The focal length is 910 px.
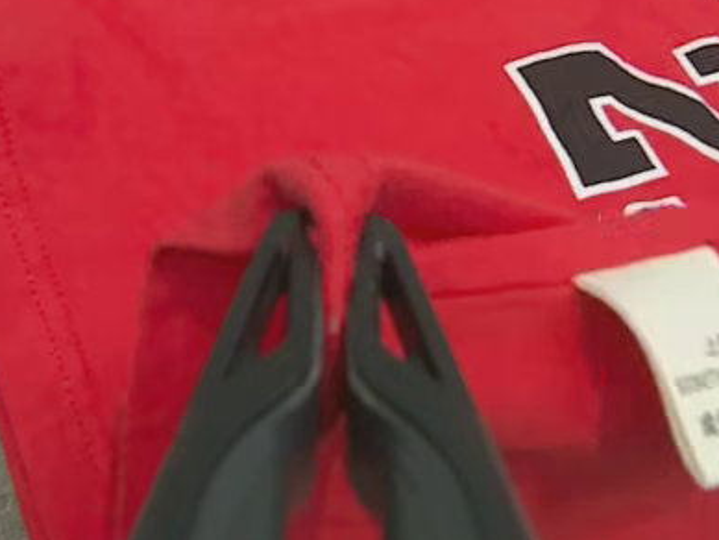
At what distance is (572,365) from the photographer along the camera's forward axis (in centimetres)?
15.0

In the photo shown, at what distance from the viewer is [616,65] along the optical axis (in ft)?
0.767

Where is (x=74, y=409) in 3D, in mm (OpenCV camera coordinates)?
(-51, 25, 161)

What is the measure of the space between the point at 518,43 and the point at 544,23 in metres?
0.011

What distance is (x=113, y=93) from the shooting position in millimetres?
193

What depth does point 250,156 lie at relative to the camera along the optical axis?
19.5 cm

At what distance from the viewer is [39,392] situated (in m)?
0.161

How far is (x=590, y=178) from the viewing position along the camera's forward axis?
0.216 meters

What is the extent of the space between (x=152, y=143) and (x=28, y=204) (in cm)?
3.0

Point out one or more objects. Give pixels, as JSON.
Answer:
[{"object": "white care label", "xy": [714, 363]}]

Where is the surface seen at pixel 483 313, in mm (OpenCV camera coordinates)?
(19, 7, 147)

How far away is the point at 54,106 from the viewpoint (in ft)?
0.603

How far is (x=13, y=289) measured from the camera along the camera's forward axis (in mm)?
167
